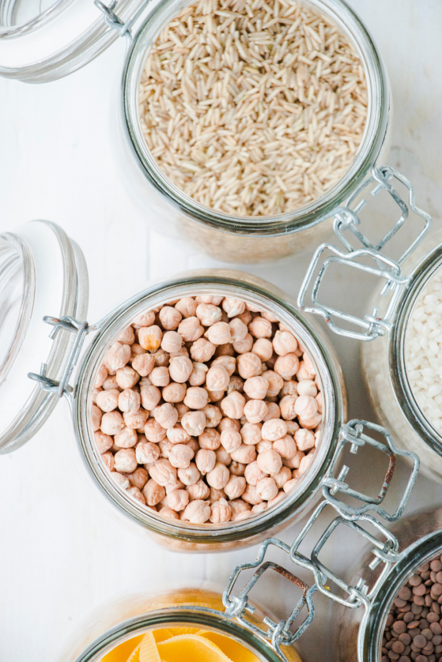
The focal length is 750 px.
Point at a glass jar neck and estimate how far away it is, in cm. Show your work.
Pixel: (299, 331)
Edges: (208, 271), (220, 544)
Apparent span = √((220 − 208)² + (544 − 271)²) = 273 px
Real span ≈ 9.8 cm
Depth = focal length × real span / apparent span = 750 × 9.8 / 273 = 26.9 cm
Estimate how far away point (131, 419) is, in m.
0.29
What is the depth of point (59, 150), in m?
0.34
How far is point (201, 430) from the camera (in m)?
0.29
